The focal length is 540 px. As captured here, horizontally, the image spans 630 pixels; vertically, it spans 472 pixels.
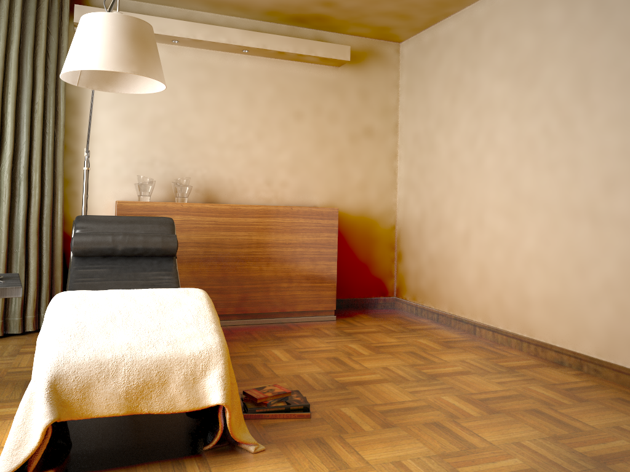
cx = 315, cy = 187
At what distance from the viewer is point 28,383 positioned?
259 centimetres

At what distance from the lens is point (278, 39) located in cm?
444

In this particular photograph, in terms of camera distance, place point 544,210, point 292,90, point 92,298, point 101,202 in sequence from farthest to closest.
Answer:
point 292,90, point 101,202, point 544,210, point 92,298

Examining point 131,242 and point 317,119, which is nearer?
point 131,242

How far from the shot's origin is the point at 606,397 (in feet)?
8.61

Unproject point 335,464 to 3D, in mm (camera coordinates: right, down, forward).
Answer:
(70, 941, 1843)

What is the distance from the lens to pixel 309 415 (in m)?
2.25

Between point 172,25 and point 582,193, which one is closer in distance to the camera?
point 582,193

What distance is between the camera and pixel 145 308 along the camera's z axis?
81.3 inches

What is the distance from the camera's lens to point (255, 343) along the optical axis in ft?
11.4

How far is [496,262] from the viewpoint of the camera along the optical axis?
3766mm

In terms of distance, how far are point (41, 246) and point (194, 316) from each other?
214 centimetres

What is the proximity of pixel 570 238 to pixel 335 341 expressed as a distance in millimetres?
1601

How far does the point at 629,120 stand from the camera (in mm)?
2860

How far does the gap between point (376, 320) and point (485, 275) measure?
98 cm

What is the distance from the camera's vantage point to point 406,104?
16.3 feet

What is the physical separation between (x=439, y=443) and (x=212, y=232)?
238 cm

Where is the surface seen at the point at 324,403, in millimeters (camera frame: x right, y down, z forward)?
(43, 968, 2429)

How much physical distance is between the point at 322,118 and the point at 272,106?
467mm

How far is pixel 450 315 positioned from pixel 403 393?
1.73 meters

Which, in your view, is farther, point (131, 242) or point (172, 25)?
point (172, 25)

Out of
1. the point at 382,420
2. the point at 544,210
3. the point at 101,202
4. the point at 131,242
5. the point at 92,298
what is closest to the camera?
the point at 92,298

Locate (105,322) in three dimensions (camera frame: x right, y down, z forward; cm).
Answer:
(-75, 48, 194)
